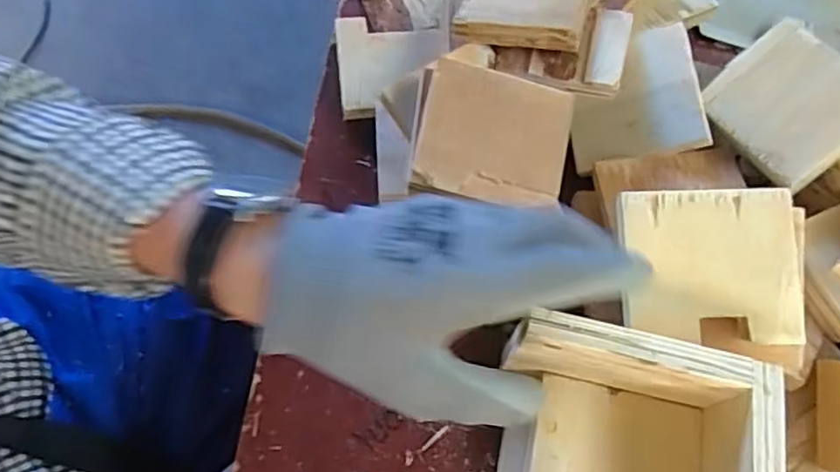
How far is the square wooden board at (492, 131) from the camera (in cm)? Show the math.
Edges: (417, 120), (568, 147)
Real size ≈ 9.4 cm
Size in pixels = sqrt((568 - 417)^2 + (147 - 120)^2) = 153 px
Focal length ≈ 650 px
Distance = focal length * real size / size in pixels = 650 * 9.4 / 153 = 39.9 cm
